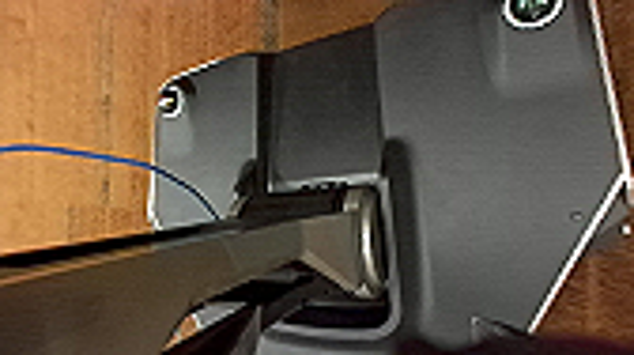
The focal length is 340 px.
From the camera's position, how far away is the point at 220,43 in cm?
89.0

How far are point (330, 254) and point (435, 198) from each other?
0.162 m

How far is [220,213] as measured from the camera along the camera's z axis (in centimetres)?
52.0

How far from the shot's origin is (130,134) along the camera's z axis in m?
1.034

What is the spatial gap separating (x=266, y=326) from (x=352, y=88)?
35.2 cm

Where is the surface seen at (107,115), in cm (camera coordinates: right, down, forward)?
(-66.0, -19.8, 107.9)

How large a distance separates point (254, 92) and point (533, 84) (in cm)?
36.5

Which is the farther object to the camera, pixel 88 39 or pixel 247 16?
pixel 88 39

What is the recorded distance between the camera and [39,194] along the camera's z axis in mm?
1230

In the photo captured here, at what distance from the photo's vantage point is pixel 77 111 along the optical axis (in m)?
1.145

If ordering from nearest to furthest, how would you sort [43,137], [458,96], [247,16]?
[458,96]
[247,16]
[43,137]

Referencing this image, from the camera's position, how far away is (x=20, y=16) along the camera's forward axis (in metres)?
1.299

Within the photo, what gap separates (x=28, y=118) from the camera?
1.270 meters

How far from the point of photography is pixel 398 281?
0.365m

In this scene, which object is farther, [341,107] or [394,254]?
[341,107]

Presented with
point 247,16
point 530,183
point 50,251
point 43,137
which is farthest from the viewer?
point 43,137

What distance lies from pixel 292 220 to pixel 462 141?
8.99 inches

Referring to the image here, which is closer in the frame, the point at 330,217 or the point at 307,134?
the point at 330,217

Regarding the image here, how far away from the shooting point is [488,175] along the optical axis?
0.372 m

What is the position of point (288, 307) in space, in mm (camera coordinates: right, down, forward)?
(-22, 106, 277)

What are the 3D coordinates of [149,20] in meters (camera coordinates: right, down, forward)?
(-0.493, -0.463, 1.005)

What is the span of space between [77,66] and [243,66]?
3.089ft

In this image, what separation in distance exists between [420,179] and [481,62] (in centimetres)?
15.1
